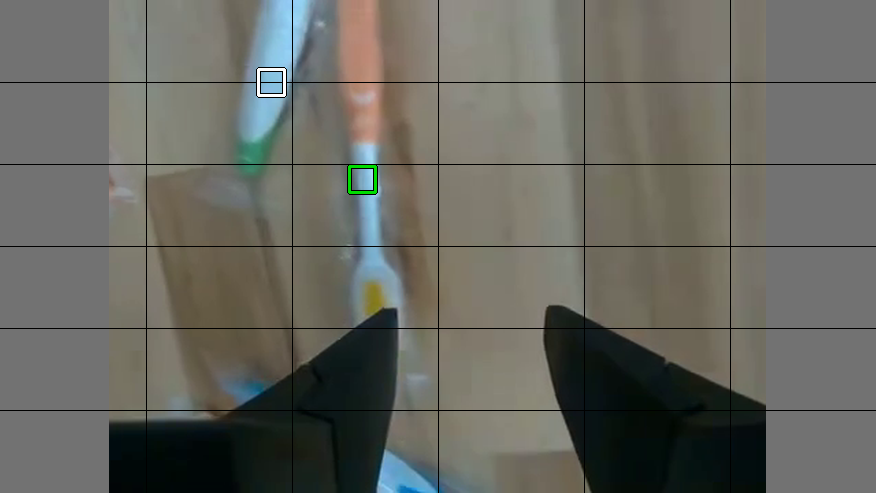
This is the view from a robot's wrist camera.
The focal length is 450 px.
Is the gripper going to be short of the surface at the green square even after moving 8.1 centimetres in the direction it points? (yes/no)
no
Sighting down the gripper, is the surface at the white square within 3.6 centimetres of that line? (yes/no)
no
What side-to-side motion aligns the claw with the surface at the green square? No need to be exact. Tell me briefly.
Around 3 centimetres left.
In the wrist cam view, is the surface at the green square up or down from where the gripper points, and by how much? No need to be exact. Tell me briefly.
It's 3 centimetres up.
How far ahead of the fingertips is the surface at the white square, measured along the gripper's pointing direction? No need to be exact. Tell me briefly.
4 centimetres from the fingertips.
